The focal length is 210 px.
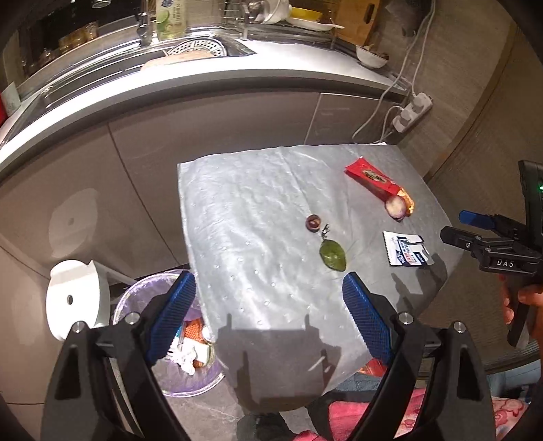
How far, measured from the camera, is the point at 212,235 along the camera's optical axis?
29.9 cm

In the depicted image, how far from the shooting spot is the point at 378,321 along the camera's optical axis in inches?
2.86

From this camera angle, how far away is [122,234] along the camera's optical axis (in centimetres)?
52.5

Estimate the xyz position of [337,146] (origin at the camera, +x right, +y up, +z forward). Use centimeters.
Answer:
(15.6, 17.2, 45.9)

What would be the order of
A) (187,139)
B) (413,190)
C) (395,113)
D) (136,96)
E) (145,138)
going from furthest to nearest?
(395,113)
(413,190)
(187,139)
(145,138)
(136,96)

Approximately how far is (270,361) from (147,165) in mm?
430

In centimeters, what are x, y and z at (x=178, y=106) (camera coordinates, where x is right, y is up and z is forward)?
(-16.6, 20.7, 31.5)

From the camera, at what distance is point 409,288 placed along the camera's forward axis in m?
0.295

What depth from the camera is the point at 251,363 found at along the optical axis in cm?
22.1

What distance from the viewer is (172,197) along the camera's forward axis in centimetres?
50.9

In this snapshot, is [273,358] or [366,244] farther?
[366,244]

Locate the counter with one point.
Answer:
[259, 190]

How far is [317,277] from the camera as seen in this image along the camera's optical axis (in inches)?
11.24

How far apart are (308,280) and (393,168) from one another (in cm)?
38.2

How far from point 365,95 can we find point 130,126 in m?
0.565

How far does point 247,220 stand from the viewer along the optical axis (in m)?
0.318

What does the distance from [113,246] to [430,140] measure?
105.6cm

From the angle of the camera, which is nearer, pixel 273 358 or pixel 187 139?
pixel 273 358

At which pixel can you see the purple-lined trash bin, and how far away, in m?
[189,372], 0.402 m
